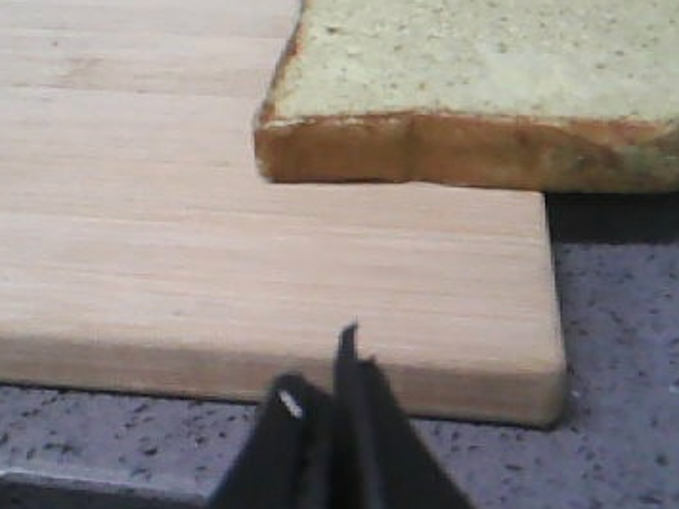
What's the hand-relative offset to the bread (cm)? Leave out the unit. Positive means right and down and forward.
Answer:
[+5.6, -0.8, +15.7]
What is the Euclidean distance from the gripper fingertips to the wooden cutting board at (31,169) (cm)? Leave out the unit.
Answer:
16.0
